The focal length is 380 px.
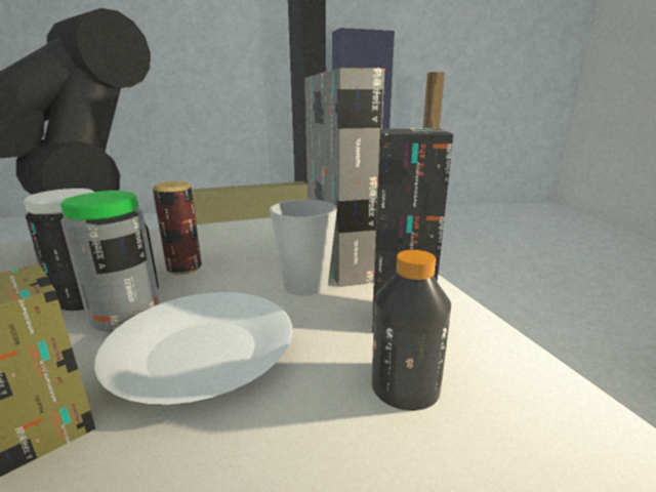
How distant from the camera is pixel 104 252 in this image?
0.397 m

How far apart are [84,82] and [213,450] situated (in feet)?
1.855

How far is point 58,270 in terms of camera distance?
454mm

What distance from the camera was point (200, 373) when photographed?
363 mm

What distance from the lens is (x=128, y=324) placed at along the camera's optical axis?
1.353 ft

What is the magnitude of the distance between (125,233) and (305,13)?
5.981 ft

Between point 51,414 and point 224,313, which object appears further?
point 224,313

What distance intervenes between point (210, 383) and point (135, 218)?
19.8 centimetres

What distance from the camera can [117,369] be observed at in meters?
0.352

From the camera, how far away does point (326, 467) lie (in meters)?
0.274

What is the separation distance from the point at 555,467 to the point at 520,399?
6.7cm

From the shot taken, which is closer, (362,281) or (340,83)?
(340,83)

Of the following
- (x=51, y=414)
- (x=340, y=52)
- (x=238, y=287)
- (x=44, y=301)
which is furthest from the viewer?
(x=340, y=52)

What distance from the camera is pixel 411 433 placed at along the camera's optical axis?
302 mm

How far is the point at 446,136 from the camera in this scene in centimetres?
34.6

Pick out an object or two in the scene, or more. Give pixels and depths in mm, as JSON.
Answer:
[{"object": "box", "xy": [346, 162], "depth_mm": 476}, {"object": "bottle", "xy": [410, 334], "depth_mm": 297}, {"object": "can", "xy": [177, 227], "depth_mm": 549}, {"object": "plate", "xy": [193, 347], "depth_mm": 401}]

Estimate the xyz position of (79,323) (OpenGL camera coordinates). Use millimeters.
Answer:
(-297, -92, -454)

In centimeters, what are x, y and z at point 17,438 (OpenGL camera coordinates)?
(-21.9, -13.6, -26.9)
